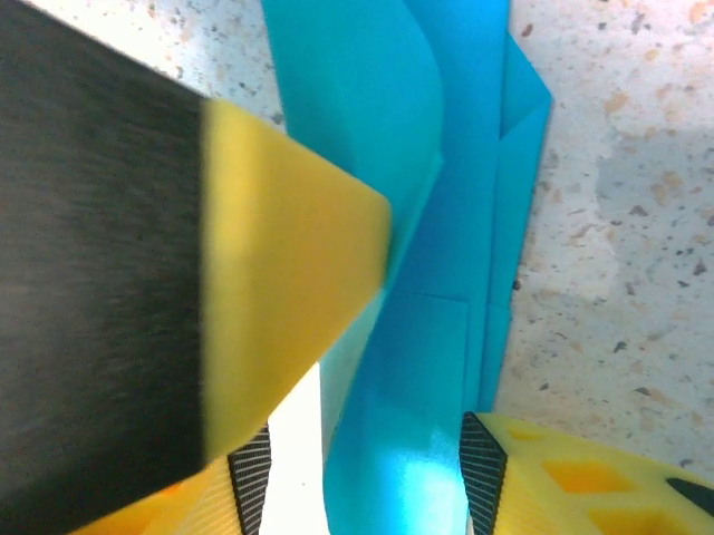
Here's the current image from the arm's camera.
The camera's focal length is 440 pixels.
The real-world distance between the point at column 635, row 369 and the paper plane at column 446, row 256 is approximately 0.04m.
The paper plane at column 446, row 256 lies at roughly 0.09m from the camera.
Measured in 3D, the distance from the point at column 649, row 437 to the point at column 367, row 479 is 0.07m.
Looking through the camera, the point at column 367, row 479 is about 0.11m away.
